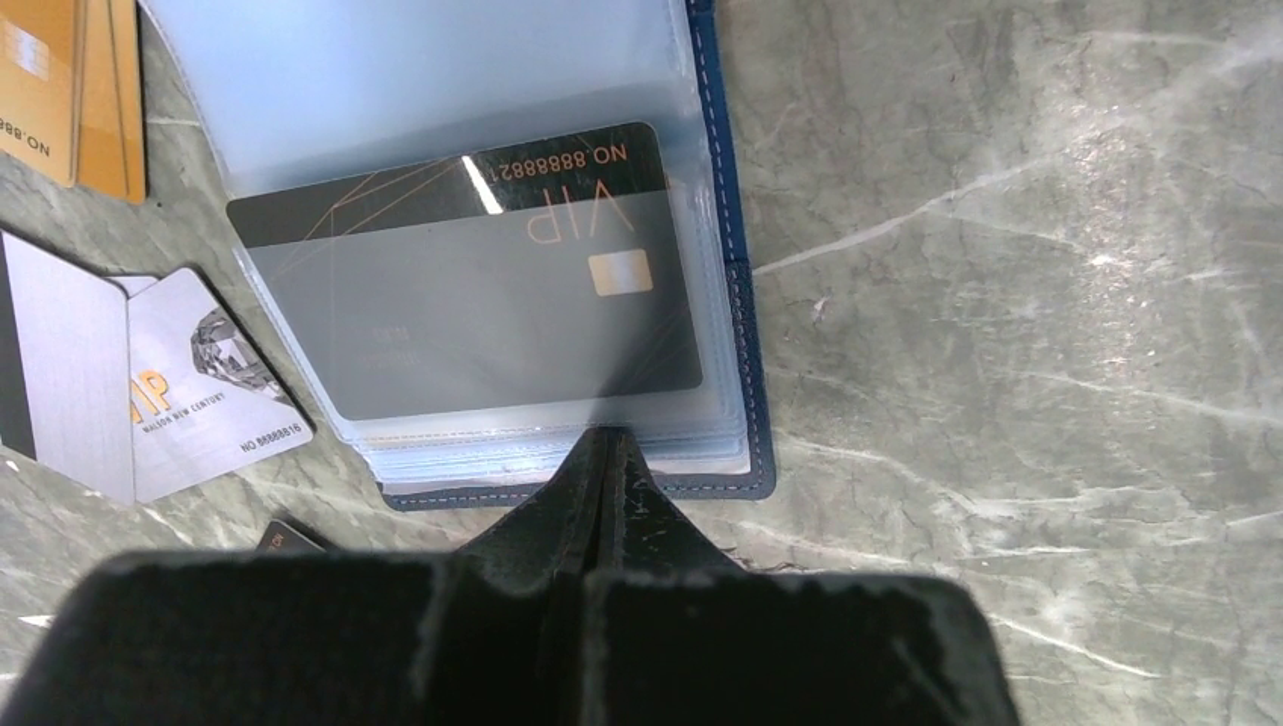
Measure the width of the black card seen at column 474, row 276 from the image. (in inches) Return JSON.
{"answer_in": 2.1}
